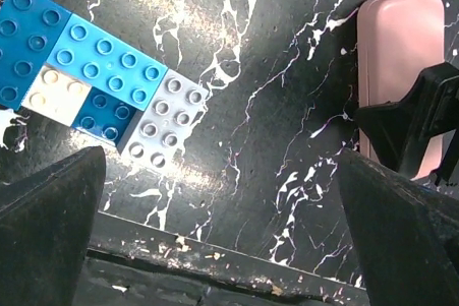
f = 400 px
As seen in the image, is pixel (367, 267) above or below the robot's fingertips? Below.
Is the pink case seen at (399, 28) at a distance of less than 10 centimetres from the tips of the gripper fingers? No.
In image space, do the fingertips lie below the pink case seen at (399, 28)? Yes.
